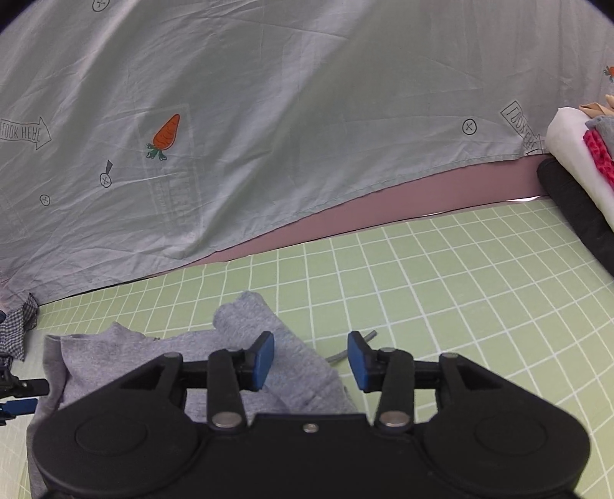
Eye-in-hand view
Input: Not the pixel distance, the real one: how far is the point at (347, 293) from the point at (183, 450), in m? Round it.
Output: around 0.28 m
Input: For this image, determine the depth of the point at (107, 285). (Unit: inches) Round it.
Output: around 17 in
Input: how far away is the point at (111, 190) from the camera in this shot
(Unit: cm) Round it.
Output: around 35 cm
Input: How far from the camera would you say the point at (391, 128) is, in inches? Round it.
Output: around 14 in
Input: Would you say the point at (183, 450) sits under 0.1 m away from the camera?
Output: yes
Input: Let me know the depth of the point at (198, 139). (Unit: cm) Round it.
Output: around 32 cm
